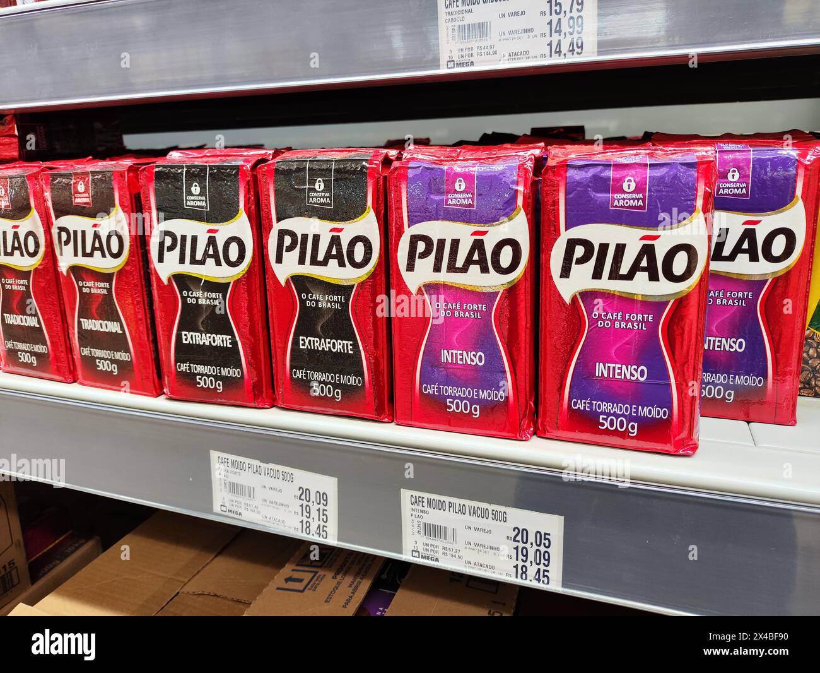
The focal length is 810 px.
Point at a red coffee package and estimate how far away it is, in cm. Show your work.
Pixel: (624, 295)
Edge pixels: (619, 445), (629, 147)
Apparent size = sqrt((629 - 619)^2 + (445 - 147)^2) = 298 px
Physical size: about 15.5 cm
Depth = focal length * physical size / apparent size = 810 * 15.5 / 298 = 42.1 cm
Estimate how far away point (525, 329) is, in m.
0.441
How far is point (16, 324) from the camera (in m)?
0.569
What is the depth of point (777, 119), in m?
0.601
